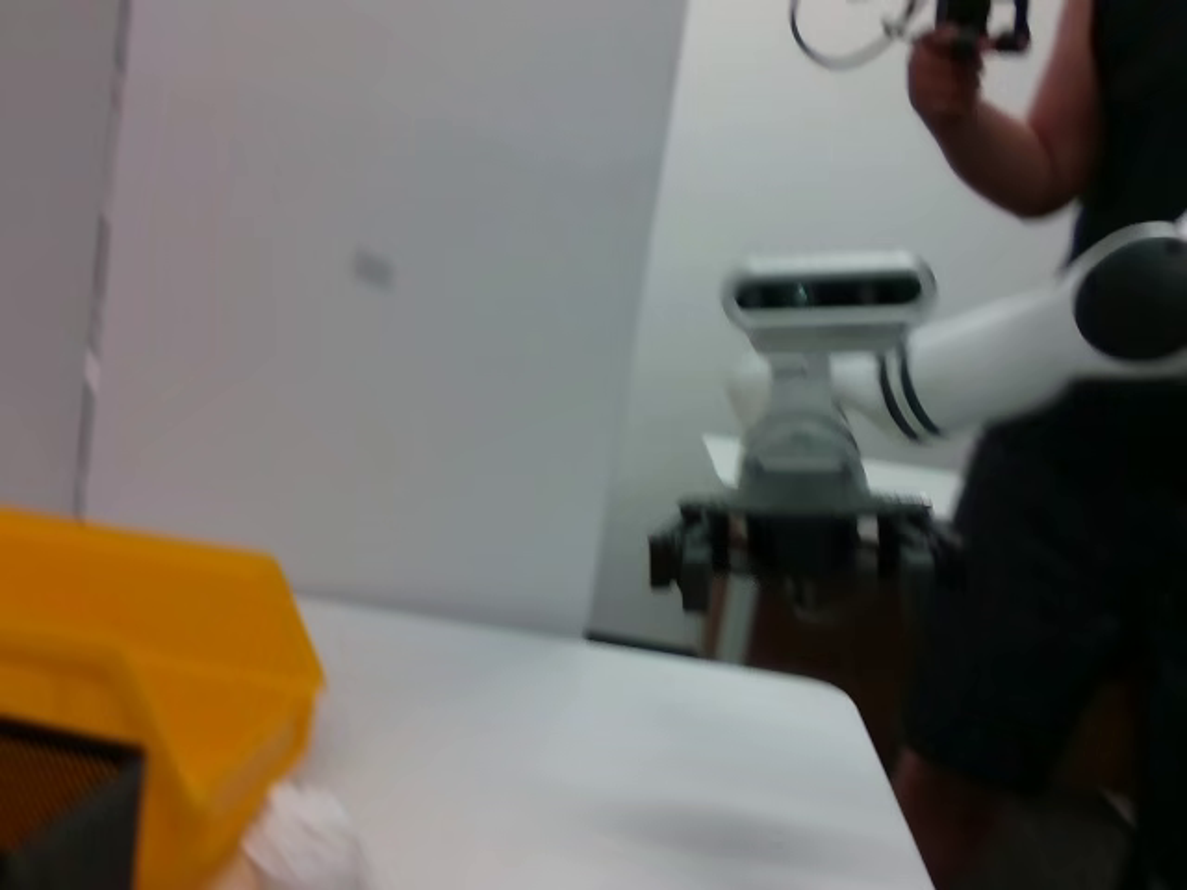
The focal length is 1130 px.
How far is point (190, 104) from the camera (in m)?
0.823
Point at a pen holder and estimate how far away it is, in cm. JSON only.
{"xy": [65, 816], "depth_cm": 32.4}
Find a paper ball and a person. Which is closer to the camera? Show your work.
Paper ball: pixel (305, 835), depth ≈ 46.0 cm
Person: pixel (1058, 464), depth ≈ 118.3 cm
Compare the depths: 46.0 < 118.3
Closer: paper ball
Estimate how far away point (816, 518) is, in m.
0.514
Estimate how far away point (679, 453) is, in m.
2.825
